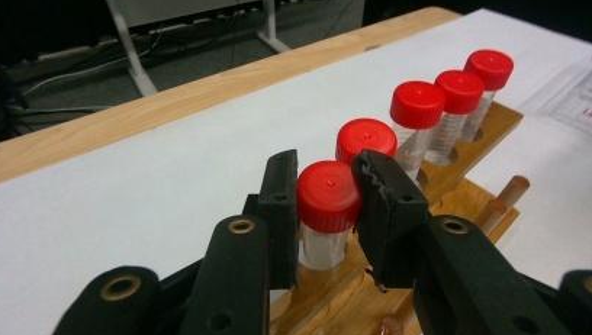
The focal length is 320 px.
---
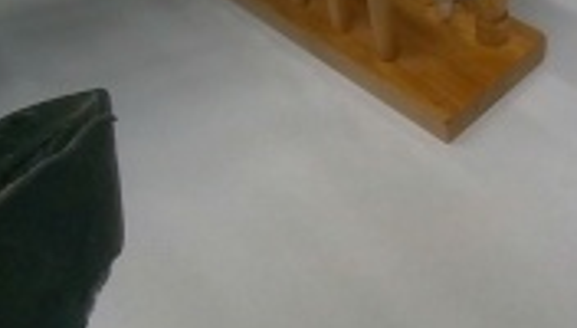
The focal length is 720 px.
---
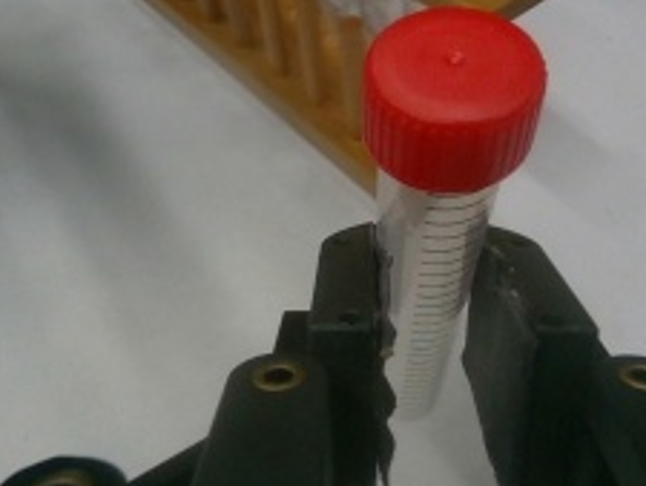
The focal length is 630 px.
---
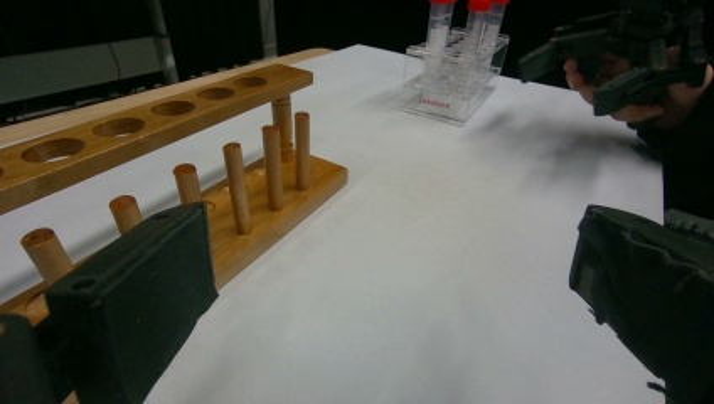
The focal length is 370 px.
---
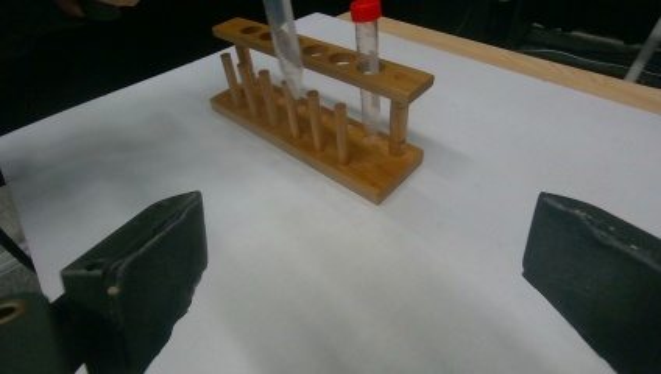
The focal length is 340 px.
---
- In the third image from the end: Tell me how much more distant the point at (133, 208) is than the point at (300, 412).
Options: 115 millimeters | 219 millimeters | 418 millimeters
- 219 millimeters
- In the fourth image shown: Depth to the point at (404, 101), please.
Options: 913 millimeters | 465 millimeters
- 465 millimeters
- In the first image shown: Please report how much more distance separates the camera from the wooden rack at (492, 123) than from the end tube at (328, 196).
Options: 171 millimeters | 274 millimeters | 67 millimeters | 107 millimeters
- 107 millimeters
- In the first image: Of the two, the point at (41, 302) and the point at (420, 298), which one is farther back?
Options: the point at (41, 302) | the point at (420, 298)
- the point at (41, 302)
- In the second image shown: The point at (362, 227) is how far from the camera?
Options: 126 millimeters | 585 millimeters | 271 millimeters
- 271 millimeters
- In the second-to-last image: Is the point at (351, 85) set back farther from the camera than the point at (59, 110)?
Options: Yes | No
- No
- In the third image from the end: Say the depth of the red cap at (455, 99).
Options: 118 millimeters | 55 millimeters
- 55 millimeters
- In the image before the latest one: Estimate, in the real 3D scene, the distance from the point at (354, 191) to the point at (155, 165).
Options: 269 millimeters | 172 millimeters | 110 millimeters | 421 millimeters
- 172 millimeters
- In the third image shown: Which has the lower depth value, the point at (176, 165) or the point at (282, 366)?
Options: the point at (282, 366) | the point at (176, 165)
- the point at (282, 366)
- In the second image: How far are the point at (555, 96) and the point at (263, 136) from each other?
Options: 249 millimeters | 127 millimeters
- 127 millimeters
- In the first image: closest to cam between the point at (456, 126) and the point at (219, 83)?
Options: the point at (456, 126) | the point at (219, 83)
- the point at (456, 126)
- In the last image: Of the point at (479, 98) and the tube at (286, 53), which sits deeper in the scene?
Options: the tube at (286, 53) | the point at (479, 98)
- the point at (479, 98)
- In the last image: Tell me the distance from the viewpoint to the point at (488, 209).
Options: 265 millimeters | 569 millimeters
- 265 millimeters
